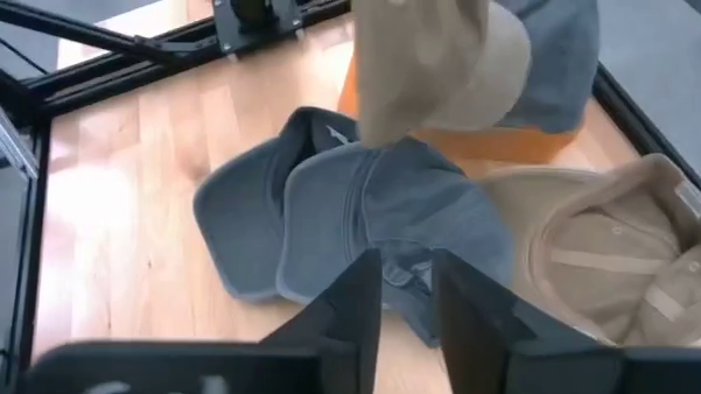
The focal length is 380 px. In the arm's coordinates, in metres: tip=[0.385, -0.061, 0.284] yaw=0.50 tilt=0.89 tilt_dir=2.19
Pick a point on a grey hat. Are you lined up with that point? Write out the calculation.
Grey hat: pixel (252, 227)
Spot straight below the gripper: (429, 379)
Error right in the picture ≈ -0.178 m
Error up in the picture ≈ 0.148 m
Picture right, in the arm's axes = (cos(yaw), sin(yaw)) = (cos(0.50), sin(0.50)) = (0.878, 0.479)
Picture up, in the arm's axes = (-sin(yaw), cos(yaw)) = (-0.479, 0.878)
Move = error right * picture right + error up * picture up = -0.178 * (0.878, 0.479) + 0.148 * (-0.479, 0.878) = (-0.227, 0.045) m
Goal = tip + move = (0.385, -0.061) + (-0.227, 0.045) = (0.158, -0.016) m
Distance to move = sqrt((-0.227)^2 + 0.045^2) = 0.231 m
Lined up (within 0.02 m)? 0.231 >= 0.02, so no
